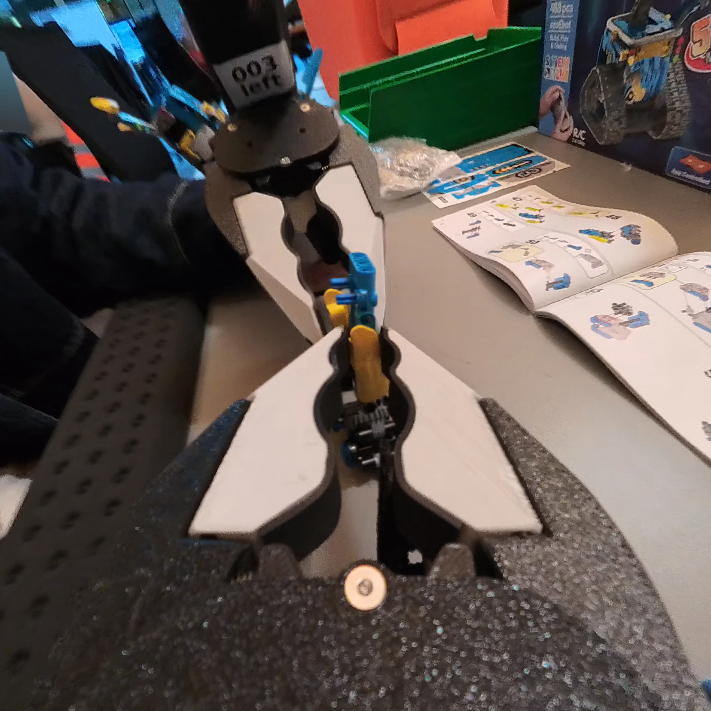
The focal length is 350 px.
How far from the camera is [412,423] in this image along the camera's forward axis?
8.6 cm

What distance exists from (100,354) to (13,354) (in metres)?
0.078

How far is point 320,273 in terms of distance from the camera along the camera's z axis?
0.797 feet

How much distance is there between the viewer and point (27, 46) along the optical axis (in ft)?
3.014

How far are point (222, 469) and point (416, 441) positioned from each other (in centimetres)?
4.3

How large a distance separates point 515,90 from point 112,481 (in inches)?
25.62

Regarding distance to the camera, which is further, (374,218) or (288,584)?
(374,218)

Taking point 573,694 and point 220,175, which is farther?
point 220,175

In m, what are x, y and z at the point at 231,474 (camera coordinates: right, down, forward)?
(-0.026, 0.025, 0.074)

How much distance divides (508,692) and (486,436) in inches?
1.89

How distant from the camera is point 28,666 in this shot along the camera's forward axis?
0.508ft

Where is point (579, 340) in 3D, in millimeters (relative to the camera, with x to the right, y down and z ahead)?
(156, -10, 234)

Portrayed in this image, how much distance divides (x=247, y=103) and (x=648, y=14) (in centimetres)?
37.6

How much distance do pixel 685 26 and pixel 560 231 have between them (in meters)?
0.192

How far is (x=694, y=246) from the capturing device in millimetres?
271

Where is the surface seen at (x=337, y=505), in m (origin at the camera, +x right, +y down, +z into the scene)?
(-0.004, 0.033, 0.075)

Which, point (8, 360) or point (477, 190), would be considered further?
point (477, 190)

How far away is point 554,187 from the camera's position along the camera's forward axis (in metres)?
0.388

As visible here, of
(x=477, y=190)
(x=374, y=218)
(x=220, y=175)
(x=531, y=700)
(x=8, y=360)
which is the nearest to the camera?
(x=531, y=700)

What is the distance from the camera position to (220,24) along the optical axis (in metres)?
0.164

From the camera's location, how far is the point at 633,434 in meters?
0.182

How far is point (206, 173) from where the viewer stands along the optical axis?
201 millimetres

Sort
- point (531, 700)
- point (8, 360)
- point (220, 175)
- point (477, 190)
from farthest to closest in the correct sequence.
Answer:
1. point (477, 190)
2. point (8, 360)
3. point (220, 175)
4. point (531, 700)
